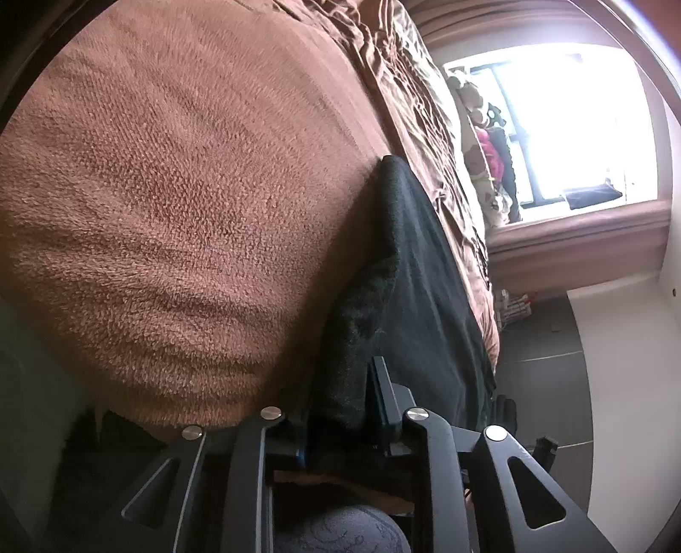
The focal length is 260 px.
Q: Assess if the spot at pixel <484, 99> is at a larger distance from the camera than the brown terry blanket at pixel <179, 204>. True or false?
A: True.
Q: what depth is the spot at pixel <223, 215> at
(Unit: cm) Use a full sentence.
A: From where the picture was taken, the spot at pixel <223, 215> is about 9.8 cm away.
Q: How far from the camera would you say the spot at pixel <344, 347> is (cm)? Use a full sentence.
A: The spot at pixel <344, 347> sits 10.9 cm from the camera.
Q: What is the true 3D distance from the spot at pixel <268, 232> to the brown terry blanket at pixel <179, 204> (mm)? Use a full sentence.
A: The distance separating the spot at pixel <268, 232> and the brown terry blanket at pixel <179, 204> is roughly 46 mm.
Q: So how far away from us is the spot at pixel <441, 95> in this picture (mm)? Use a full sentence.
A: The spot at pixel <441, 95> has a depth from the camera of 795 mm.
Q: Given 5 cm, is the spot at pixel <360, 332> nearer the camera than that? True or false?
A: False.
